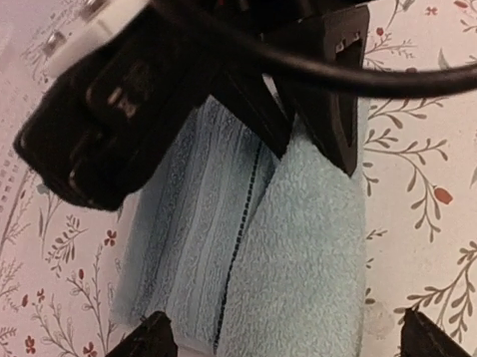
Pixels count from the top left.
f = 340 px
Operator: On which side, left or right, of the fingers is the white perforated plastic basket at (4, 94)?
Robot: left
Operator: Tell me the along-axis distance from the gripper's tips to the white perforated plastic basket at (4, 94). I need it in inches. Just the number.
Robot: 7.1
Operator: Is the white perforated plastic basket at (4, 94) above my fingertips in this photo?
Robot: yes
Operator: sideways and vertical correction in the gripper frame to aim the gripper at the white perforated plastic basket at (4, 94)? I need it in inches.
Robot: left 10.5; up 1.6
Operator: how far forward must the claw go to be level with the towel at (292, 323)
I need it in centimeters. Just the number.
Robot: 1.1
